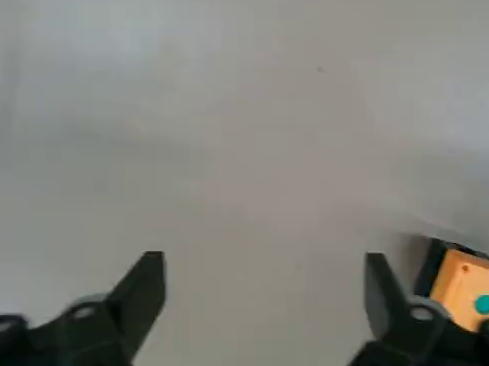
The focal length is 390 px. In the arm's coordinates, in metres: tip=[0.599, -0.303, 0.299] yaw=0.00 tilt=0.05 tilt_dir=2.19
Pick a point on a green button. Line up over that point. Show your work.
Green button: pixel (484, 305)
Going straight down, the gripper lands at: (291, 157)
Gap right in the image ≈ 0.192 m
Gap up in the image ≈ -0.136 m
Image right, in the arm's axes = (cos(yaw), sin(yaw)) = (cos(0.00), sin(0.00)) = (1.000, 0.000)
Image up, in the arm's axes = (-sin(yaw), cos(yaw)) = (0.000, 1.000)
Move = gap right × image right + gap up × image up = 0.192 × (1.000, 0.000) + (-0.136) × (0.000, 1.000) = (0.192, -0.136) m
Target = tip + move = (0.599, -0.303) + (0.192, -0.136) = (0.791, -0.439) m
Length of the move = √(0.192² + (-0.136)²) = 0.235 m
Lined up before the move (within 0.02 m)? 0.235 ≥ 0.02, so no
